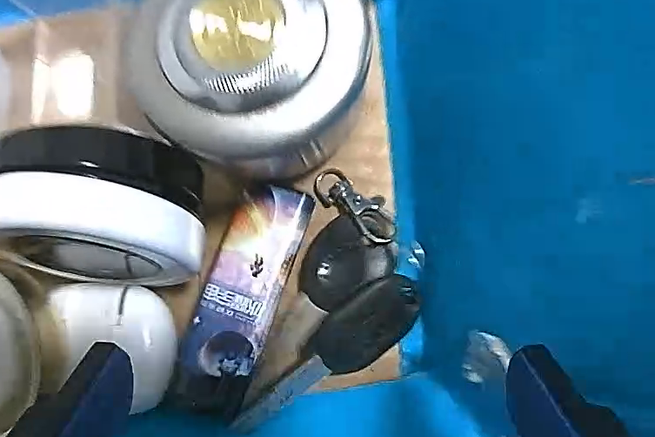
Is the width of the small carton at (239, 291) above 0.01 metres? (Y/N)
Y.

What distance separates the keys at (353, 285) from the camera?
About 16.5 centimetres from the camera.

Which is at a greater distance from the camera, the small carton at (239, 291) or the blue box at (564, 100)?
That would be the small carton.

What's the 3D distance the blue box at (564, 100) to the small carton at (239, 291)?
That's roughly 10.4 centimetres.

